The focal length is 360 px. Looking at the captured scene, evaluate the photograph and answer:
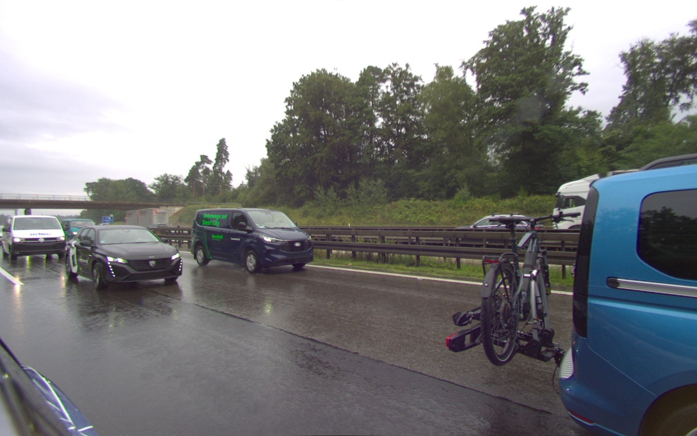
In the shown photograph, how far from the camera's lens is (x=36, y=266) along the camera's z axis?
1537 cm

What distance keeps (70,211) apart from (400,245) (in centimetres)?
9162

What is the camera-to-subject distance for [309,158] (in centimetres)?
6228

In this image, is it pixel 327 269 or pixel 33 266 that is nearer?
pixel 327 269

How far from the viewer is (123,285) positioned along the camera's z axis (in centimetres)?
869

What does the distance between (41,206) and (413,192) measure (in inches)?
2923

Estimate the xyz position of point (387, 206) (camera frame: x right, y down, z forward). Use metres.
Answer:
(5.96, -1.35, 48.10)

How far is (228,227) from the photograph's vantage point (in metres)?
11.2

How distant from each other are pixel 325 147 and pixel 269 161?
13.0m

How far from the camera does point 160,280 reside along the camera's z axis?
9.08m

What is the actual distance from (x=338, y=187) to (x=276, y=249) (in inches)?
1905

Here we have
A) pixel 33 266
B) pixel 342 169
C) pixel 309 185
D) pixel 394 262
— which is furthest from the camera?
pixel 309 185

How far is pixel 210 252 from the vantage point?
39.4ft

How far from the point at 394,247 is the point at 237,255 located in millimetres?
4841

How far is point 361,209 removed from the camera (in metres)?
47.8

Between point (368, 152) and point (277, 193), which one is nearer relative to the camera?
point (368, 152)

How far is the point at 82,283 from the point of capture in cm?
907

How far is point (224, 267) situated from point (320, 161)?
47.4m

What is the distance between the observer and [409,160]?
5674 centimetres

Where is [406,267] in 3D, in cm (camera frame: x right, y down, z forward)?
(199, 154, 1130)

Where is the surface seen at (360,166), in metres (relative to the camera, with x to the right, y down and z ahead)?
(2.77, -7.94, 58.66)

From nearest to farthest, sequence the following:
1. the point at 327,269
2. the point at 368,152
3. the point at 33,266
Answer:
the point at 327,269 → the point at 33,266 → the point at 368,152
